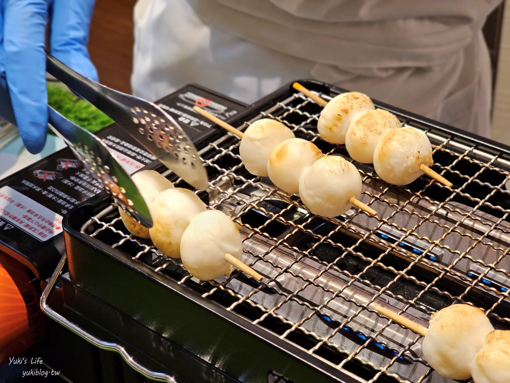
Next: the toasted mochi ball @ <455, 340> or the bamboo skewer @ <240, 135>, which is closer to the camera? the toasted mochi ball
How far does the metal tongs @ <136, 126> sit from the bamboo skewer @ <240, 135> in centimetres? 8.9 centimeters
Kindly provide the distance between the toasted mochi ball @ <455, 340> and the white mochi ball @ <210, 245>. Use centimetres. 13.6 centimeters
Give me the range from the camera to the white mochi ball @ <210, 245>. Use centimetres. 43.6 centimeters
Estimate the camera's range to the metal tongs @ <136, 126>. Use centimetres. 46.4 centimeters
